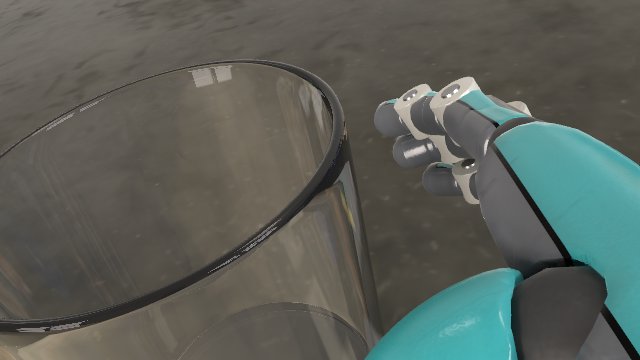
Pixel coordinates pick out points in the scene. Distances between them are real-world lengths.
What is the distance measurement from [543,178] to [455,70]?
0.238 meters

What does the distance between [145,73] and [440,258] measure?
0.282m

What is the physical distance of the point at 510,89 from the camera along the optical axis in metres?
0.270

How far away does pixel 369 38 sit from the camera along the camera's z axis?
356mm

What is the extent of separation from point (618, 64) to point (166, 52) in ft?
0.993

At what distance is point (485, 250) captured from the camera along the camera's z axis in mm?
193

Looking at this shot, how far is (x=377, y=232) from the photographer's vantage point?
0.213m

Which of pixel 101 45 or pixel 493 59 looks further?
pixel 101 45

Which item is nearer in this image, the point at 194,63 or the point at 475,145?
the point at 475,145

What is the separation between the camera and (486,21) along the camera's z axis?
1.100 feet

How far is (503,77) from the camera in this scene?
0.280m

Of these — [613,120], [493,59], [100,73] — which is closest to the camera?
[613,120]

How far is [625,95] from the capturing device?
0.244 meters

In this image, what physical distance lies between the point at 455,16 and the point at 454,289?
0.318 meters

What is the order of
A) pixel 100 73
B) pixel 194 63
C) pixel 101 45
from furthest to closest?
pixel 101 45 → pixel 100 73 → pixel 194 63

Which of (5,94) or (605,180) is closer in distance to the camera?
(605,180)

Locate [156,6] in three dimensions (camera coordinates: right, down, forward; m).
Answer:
(-0.153, -0.162, 0.530)

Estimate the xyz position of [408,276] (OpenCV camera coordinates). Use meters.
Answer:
(0.030, 0.033, 0.192)

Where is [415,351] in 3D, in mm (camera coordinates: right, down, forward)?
(10, 18, 60)

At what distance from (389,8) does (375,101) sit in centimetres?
12.5

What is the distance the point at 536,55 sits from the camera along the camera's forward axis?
0.950 feet

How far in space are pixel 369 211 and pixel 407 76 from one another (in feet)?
0.358

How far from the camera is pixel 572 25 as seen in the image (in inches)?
12.04
